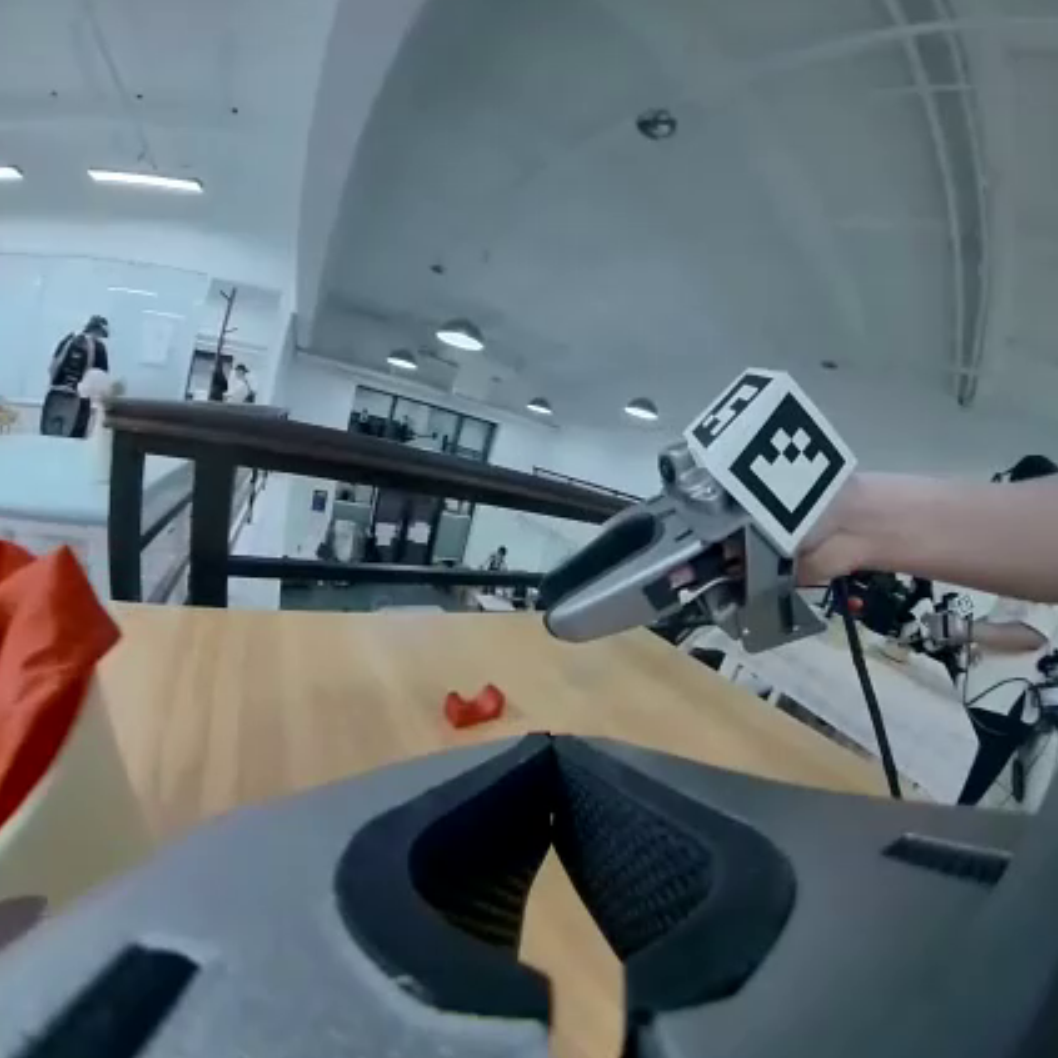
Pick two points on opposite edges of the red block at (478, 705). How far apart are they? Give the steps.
Actual span: about 7.0 cm
Endpoints: (443, 715), (504, 699)
Span in the image = sqrt((504 - 443)^2 + (715 - 699)^2) = 63 px
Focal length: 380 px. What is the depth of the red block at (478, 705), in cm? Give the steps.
Depth = focal length * actual span / span in the image = 380 * 7.0 / 63 = 42.2 cm
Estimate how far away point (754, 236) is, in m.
2.329
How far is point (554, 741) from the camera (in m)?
0.101
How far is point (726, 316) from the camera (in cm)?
355.0
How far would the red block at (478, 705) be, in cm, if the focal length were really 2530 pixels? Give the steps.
Depth = focal length * actual span / span in the image = 2530 * 7.0 / 63 = 281.1 cm
